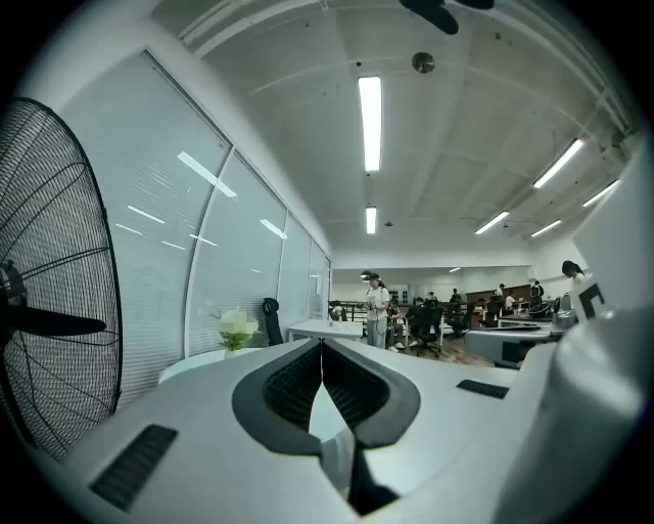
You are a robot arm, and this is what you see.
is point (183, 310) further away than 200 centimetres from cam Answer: No.
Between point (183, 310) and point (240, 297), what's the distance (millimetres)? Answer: Roughly 520 millimetres.
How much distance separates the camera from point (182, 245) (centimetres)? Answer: Roughly 74.9 centimetres.
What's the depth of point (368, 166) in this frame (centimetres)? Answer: Roughly 182.8 centimetres.
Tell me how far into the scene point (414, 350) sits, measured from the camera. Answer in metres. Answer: Roughly 2.912 metres.
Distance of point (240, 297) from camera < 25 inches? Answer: No.
